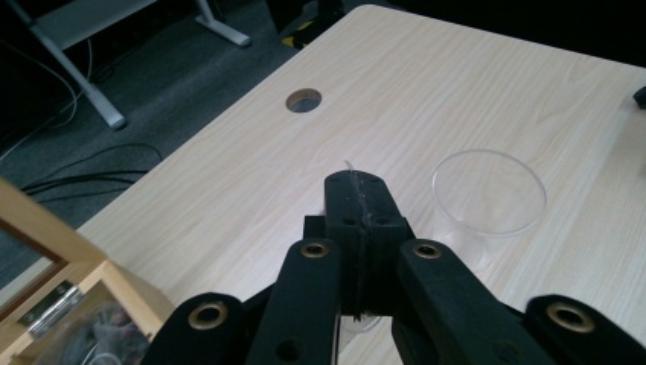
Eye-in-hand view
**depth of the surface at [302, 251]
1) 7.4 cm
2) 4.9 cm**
1

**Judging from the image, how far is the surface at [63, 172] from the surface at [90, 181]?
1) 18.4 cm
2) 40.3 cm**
1

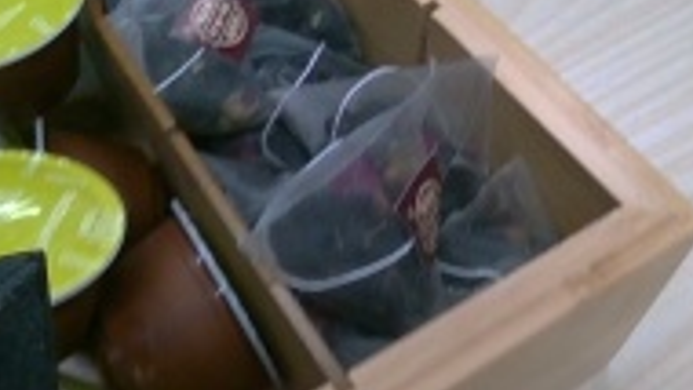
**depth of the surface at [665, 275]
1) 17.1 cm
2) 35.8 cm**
1

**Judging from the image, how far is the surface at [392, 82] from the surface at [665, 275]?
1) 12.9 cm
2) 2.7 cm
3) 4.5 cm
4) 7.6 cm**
4

